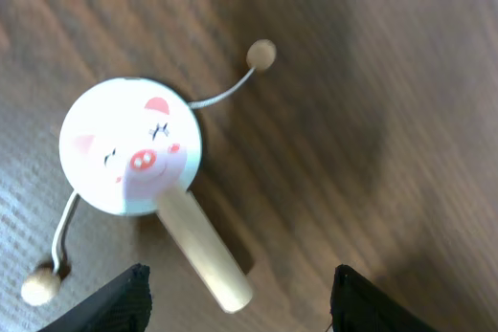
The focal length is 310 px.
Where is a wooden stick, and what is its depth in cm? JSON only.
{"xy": [181, 214], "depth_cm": 12.3}
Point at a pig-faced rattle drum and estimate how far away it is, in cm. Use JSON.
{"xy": [130, 138], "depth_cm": 11.5}
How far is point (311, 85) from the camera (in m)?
0.147
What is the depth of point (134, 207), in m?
0.119
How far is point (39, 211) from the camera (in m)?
0.116
